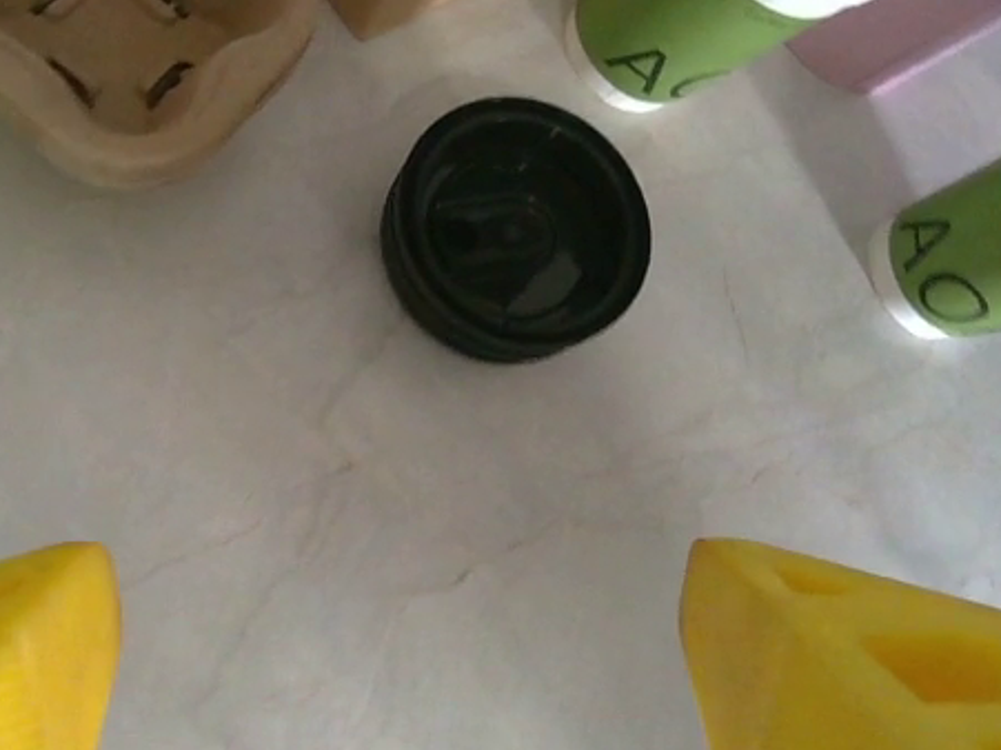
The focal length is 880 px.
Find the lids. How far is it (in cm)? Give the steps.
Position in the image: (516, 227)
Endpoints: (471, 102), (554, 353)
Apparent size = √((554 − 471)² + (353 − 102)²) = 264 px
Physical size ≈ 9.0 cm
Depth = focal length × physical size / apparent size = 880 × 9.0 / 264 = 30.0 cm
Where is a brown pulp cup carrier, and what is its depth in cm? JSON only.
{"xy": [96, 1], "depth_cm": 28.7}
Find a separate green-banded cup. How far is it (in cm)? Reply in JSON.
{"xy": [993, 242], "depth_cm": 35.0}
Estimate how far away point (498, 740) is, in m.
0.284
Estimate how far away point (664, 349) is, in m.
0.356
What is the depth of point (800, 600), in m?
0.074
